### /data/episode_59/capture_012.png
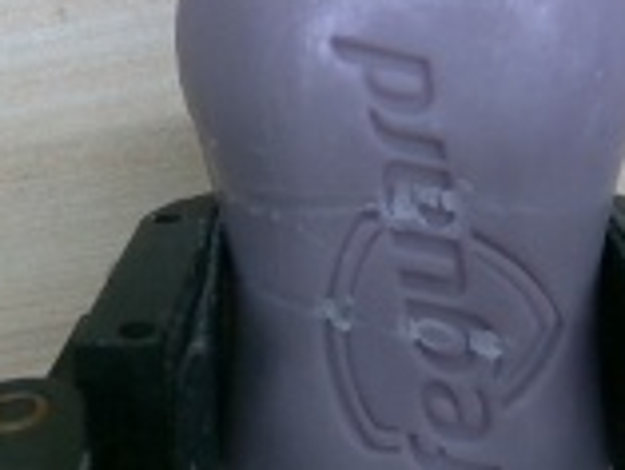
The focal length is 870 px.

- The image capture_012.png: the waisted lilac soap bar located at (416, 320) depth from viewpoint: 8.1 centimetres
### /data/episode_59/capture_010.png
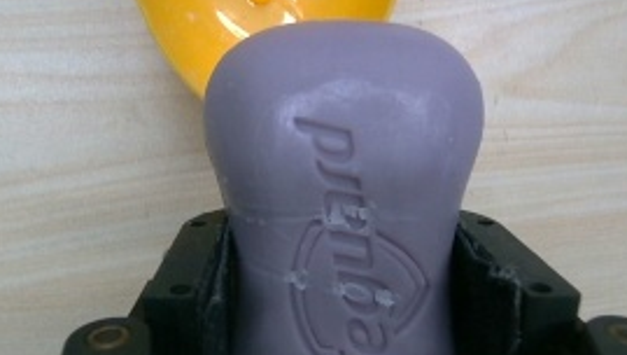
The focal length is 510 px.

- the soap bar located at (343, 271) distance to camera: 8.1 centimetres
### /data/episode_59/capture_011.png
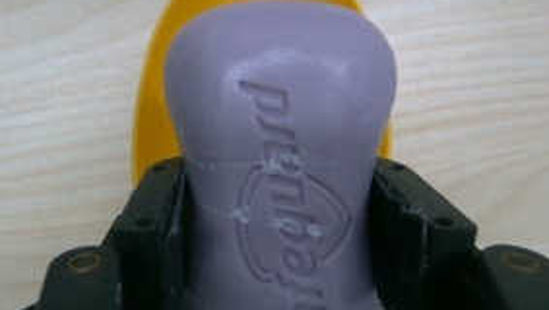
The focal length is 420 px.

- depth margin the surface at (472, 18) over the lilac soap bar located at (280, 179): 11.7 centimetres
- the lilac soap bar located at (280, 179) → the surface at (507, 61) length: 16.6 centimetres
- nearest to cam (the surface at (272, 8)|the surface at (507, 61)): the surface at (272, 8)
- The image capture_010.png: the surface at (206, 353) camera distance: 7.2 centimetres
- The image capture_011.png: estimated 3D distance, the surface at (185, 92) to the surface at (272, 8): 2.5 centimetres
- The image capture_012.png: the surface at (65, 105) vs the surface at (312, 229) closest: the surface at (312, 229)
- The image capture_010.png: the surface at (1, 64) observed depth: 16.7 centimetres
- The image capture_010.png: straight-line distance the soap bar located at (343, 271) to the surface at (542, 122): 15.3 centimetres
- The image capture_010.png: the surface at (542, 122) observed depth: 20.3 centimetres
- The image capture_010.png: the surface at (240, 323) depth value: 8.6 centimetres
